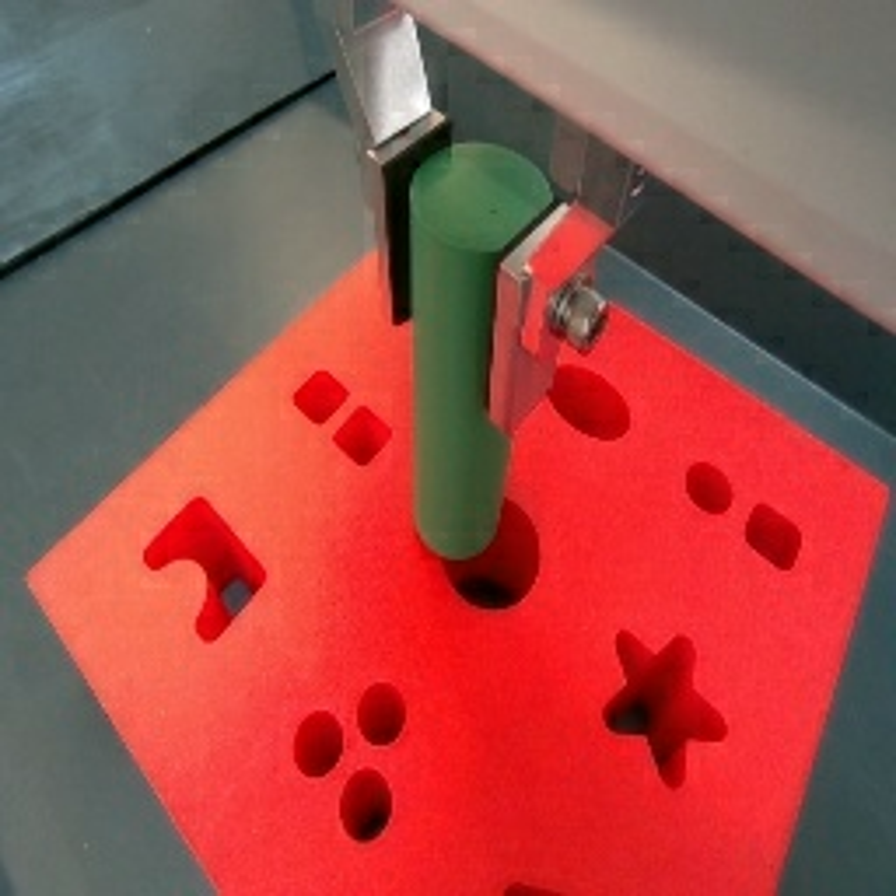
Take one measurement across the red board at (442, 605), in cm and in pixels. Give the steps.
True size ≈ 26.4 cm
Edges: (74, 530), (831, 685)
Size in pixels = sqrt((831 - 74)^2 + (685 - 530)^2) = 773 px
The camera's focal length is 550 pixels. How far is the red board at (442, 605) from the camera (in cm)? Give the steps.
Distance = focal length * true size / size in pixels = 550 * 26.4 / 773 = 18.8 cm
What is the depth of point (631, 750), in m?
0.16
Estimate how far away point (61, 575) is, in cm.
19.0
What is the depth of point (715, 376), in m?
0.23
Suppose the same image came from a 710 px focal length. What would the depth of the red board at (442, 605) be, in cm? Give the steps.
Distance = focal length * true size / size in pixels = 710 * 26.4 / 773 = 24.2 cm
